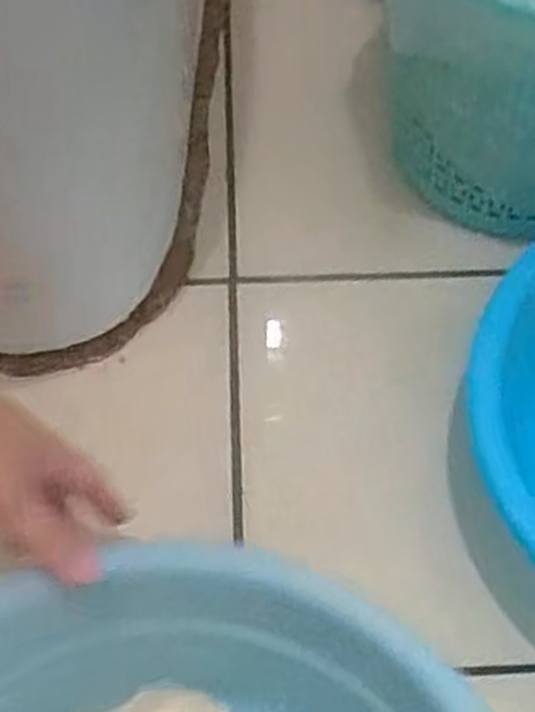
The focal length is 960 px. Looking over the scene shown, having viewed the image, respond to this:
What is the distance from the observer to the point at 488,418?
609mm

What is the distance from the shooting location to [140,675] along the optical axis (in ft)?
1.794

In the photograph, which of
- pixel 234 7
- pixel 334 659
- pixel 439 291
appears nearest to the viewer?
pixel 334 659

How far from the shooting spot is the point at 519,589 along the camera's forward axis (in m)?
0.668

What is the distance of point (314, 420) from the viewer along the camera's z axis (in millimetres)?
803

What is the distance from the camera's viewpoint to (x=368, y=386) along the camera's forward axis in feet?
2.624

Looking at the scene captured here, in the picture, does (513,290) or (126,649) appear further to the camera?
(513,290)

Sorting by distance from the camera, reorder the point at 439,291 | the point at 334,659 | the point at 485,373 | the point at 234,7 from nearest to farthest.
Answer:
the point at 334,659 < the point at 485,373 < the point at 439,291 < the point at 234,7

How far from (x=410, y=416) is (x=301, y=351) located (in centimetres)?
10.8

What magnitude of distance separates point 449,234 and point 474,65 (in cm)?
17.4

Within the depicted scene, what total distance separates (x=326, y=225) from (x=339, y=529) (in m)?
0.257

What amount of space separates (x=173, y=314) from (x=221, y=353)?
0.052 meters

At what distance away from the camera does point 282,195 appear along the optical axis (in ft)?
2.901

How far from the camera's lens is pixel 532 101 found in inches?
24.64

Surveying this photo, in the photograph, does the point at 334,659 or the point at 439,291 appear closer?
the point at 334,659

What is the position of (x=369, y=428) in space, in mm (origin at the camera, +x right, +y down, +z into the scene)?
(86, 62, 805)

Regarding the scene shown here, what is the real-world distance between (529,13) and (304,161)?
0.360 metres

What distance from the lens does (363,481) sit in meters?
0.811

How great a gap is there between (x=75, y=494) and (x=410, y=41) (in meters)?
0.347

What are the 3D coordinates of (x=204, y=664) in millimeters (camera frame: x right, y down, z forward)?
(-37, 179, 542)

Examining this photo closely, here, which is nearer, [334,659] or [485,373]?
[334,659]

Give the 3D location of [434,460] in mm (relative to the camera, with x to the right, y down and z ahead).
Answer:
(142, 90, 807)

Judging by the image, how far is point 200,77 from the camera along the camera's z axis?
86.7cm
